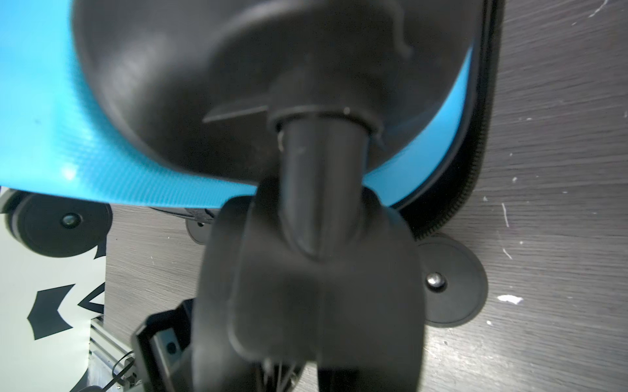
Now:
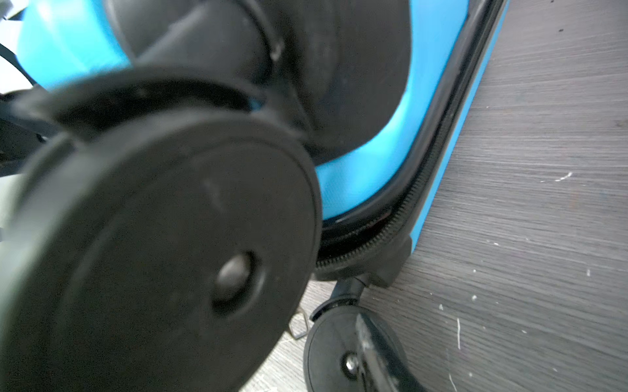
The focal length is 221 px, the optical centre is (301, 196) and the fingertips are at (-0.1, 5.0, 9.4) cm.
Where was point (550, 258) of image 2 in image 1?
[586, 113]
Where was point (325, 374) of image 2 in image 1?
[425, 300]
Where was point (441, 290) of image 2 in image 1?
[482, 184]
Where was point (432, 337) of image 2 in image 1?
[482, 226]
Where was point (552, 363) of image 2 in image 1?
[592, 209]
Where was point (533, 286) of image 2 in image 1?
[571, 148]
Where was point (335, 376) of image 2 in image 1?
[428, 296]
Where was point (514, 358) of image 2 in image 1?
[558, 217]
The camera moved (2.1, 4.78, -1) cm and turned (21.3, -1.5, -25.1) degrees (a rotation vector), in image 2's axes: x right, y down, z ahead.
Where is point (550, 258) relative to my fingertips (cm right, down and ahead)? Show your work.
Same point in image 1: (586, 113)
Lens distortion: small, but non-square pixels can throw off triangulation
Estimated depth: about 14.2 cm
Right of the camera: about 16.1 cm
Down from the camera: about 3.7 cm
From the fingertips = (right, down, depth) - fingertips = (16.1, 3.7, 14.2) - (-0.1, 5.0, 9.4) = (16.2, -1.3, 4.8) cm
Between the fingers? no
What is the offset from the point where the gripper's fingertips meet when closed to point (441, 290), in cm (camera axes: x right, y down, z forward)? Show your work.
Same point in image 1: (482, 184)
Lens distortion: small, but non-square pixels can throw off triangulation
Estimated depth: about 15.6 cm
Right of the camera: about 10.0 cm
Down from the camera: about 6.2 cm
From the fingertips = (right, down, depth) - fingertips = (10.0, 6.2, 15.6) - (-0.1, 5.0, 9.4) = (10.1, 1.2, 6.2) cm
Between the fingers? no
